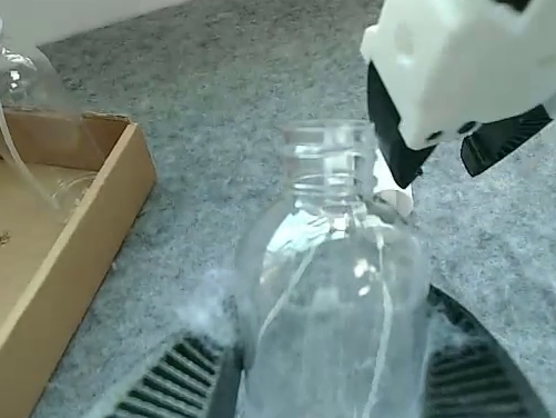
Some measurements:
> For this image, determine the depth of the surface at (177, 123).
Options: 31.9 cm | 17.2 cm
31.9 cm
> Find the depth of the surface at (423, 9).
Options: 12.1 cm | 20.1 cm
12.1 cm
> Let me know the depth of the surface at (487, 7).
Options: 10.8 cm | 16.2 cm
10.8 cm
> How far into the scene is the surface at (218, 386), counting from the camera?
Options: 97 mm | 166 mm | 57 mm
97 mm
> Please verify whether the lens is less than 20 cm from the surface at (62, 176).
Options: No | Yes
No
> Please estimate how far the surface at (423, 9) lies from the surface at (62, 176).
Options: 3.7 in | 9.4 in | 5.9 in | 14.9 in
9.4 in
